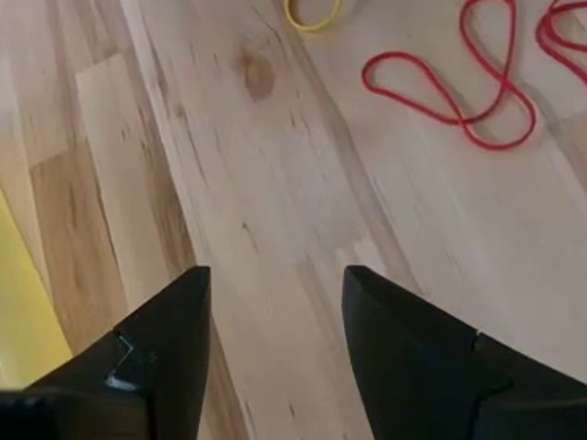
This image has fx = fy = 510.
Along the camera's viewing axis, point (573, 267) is 235 mm out.
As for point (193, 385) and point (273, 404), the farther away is point (273, 404).
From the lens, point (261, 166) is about 274 mm away.
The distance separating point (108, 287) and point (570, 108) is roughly 249 mm.
